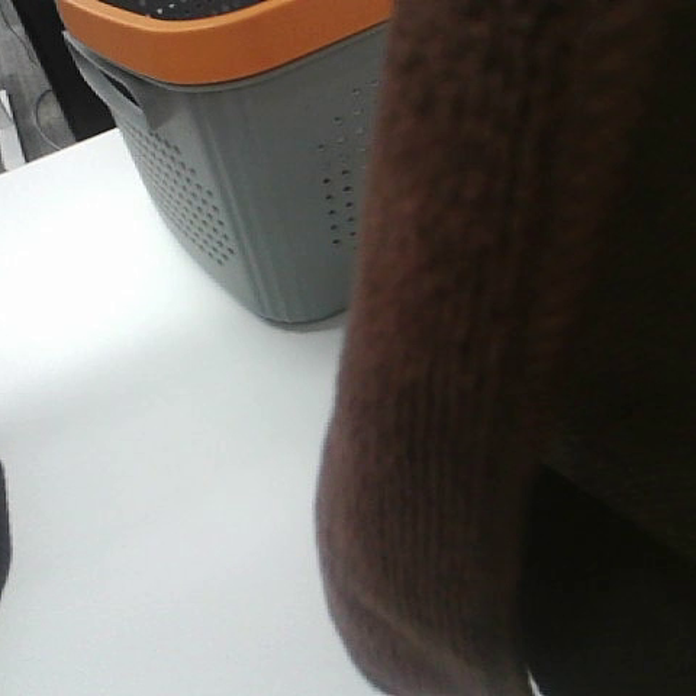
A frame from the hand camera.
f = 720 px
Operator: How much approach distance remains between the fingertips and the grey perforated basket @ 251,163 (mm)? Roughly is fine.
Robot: ~160 millimetres.
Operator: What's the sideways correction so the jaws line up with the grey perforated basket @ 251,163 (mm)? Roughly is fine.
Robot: 4 millimetres to the right.
